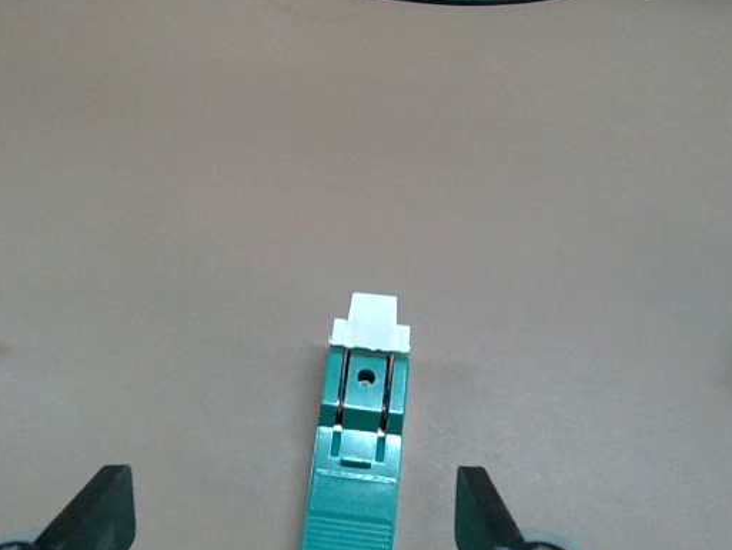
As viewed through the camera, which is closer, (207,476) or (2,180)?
(207,476)

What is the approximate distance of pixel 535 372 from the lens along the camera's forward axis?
1.051ft

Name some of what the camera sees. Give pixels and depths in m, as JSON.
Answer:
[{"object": "load switch", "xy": [357, 447], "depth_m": 0.264}]

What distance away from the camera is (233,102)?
1.338ft

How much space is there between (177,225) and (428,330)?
175mm

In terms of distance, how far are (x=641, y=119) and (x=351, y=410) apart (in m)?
0.312

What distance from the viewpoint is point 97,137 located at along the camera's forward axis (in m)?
0.388

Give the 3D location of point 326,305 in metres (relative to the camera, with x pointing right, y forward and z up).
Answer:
(-0.024, 0.335, -0.018)

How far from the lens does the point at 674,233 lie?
368mm

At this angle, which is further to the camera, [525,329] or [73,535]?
[525,329]

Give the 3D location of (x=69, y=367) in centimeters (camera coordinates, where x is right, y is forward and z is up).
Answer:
(-17.2, 31.0, -5.4)

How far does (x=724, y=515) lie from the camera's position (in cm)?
28.7

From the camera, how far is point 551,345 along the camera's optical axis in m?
0.328

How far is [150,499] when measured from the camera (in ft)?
0.917

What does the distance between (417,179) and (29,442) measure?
0.284 metres

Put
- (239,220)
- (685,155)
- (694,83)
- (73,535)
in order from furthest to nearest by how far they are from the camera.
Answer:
(694,83), (685,155), (239,220), (73,535)

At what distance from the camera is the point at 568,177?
386 mm

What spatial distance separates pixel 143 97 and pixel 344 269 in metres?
0.208
